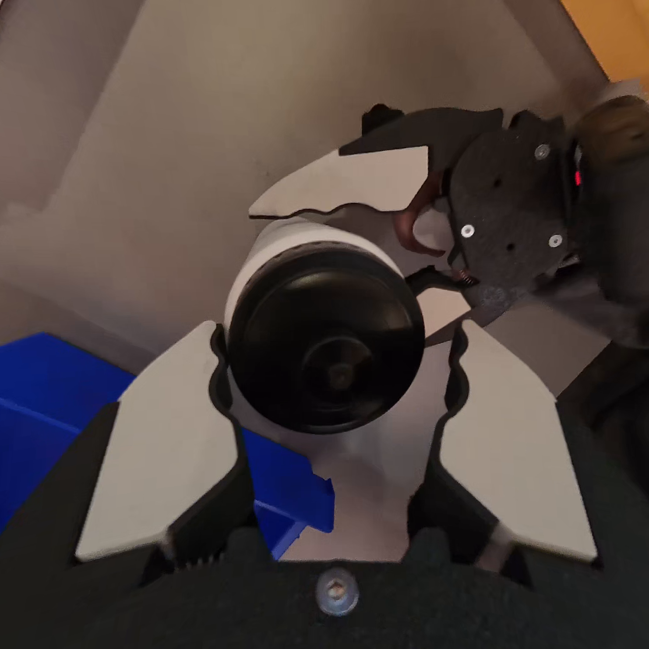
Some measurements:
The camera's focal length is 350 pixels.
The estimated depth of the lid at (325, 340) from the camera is 10.7 cm.
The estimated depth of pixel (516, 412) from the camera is 8.0 cm.
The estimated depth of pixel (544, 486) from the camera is 6.3 cm.
